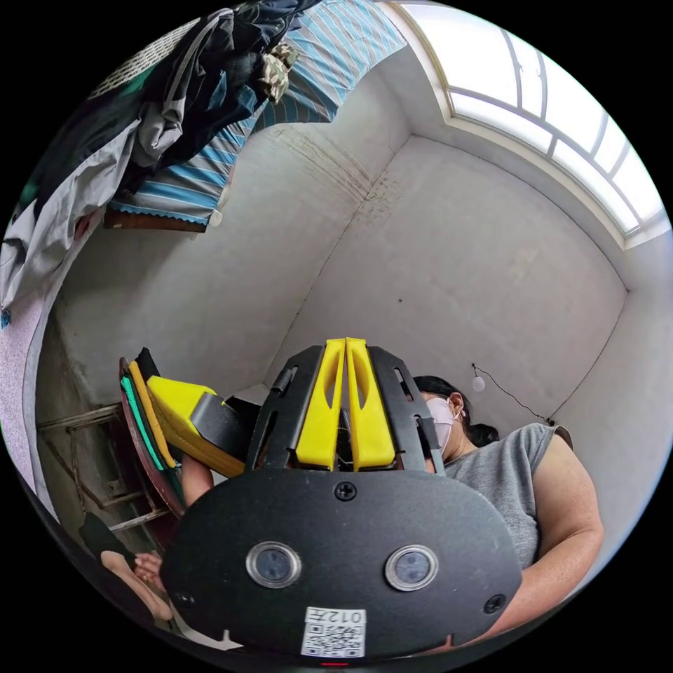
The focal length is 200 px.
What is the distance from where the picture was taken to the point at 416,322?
200.2 cm

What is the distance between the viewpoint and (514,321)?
1.439m

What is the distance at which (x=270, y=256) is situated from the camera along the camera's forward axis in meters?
1.834

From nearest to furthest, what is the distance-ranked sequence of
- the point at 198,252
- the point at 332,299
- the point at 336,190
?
the point at 198,252 → the point at 336,190 → the point at 332,299

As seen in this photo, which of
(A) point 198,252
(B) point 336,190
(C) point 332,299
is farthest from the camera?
(C) point 332,299

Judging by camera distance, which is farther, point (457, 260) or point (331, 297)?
point (331, 297)

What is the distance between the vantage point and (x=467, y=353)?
1.753 m

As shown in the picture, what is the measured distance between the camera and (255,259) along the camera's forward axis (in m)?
1.734

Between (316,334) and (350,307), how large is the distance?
25.45 inches

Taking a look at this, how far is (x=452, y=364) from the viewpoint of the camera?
185.9 cm

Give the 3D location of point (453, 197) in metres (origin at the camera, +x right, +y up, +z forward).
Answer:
(1.179, 1.518, 1.521)

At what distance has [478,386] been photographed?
1723mm

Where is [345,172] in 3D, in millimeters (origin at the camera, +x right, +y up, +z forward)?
(45, 1793, 1623)

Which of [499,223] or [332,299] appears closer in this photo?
[499,223]

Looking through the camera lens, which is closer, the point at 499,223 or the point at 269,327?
the point at 499,223

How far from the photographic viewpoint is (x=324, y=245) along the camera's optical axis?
2.225 metres

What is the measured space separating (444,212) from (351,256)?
1.202 metres

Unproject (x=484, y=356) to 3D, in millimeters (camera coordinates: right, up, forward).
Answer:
(1447, -144, 1660)

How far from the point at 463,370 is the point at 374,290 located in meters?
1.329

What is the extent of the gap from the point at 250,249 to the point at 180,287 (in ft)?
2.408

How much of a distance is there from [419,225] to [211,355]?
2.834 meters

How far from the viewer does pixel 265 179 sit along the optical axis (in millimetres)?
1221

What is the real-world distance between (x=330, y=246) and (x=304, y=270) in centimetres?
45.2
